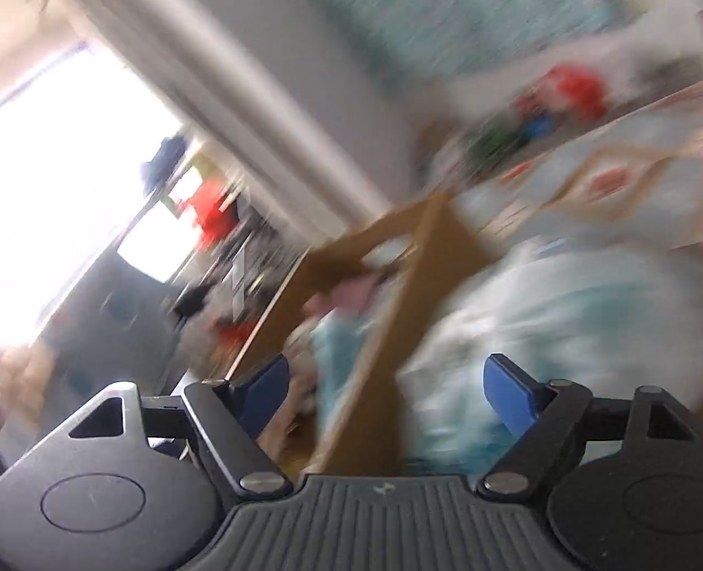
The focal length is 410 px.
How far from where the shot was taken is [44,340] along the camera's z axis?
1925 mm

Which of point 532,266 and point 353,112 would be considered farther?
point 353,112

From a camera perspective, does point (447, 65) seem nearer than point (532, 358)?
No

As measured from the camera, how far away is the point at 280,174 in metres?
1.75

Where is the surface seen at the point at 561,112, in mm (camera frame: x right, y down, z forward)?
(943, -784, 1586)

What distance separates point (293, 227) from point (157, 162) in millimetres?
1030

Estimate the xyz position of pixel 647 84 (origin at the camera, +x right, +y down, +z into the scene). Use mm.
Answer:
(1176, -800, 1196)

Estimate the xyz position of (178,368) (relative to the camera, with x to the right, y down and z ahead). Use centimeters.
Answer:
(-109.1, 52.3, 241.4)

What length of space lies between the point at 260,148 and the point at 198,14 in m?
0.66

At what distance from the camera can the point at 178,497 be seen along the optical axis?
0.05m

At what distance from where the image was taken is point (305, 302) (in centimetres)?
66.3

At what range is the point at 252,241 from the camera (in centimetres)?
201.2

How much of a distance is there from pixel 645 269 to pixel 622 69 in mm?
1591

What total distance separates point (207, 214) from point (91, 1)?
1346 millimetres

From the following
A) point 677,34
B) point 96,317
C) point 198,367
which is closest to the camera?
point 677,34

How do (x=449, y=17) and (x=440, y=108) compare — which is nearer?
(x=449, y=17)

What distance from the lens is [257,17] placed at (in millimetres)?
1481

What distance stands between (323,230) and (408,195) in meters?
0.43

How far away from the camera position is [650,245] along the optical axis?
345 mm

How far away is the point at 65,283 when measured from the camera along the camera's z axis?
7.422ft

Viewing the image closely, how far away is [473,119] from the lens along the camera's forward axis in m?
1.85

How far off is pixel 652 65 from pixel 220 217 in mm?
2320

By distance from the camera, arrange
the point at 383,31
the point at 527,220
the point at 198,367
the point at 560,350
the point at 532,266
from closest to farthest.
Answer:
the point at 560,350
the point at 532,266
the point at 527,220
the point at 383,31
the point at 198,367
